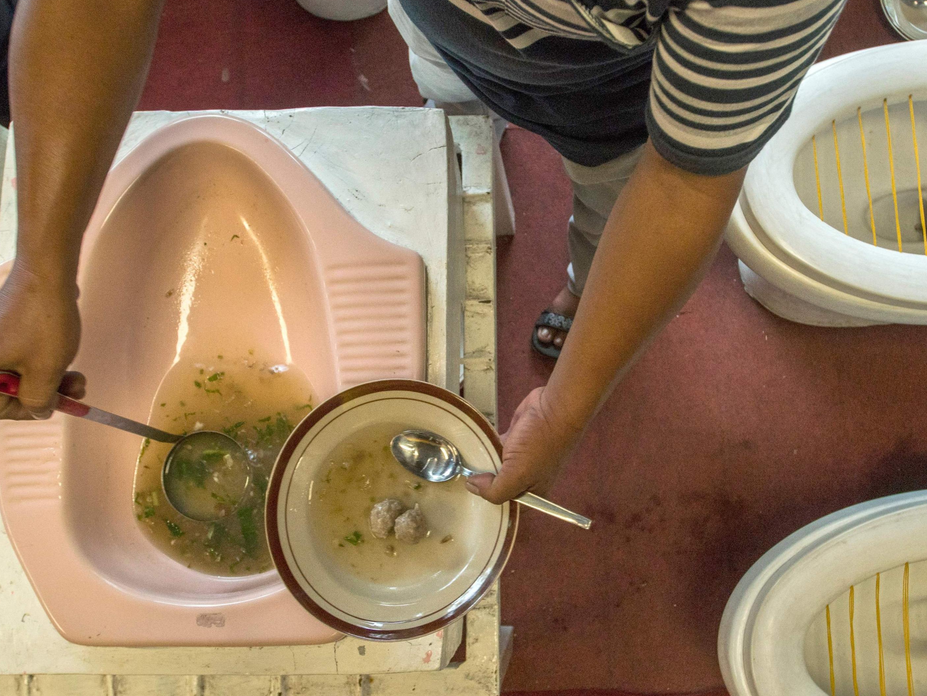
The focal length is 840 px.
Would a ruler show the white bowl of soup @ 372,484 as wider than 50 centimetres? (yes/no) No
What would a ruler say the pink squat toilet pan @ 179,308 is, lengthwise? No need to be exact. 47 centimetres
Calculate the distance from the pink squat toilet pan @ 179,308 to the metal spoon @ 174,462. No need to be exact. 15 centimetres
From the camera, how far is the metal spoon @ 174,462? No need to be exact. 78 centimetres
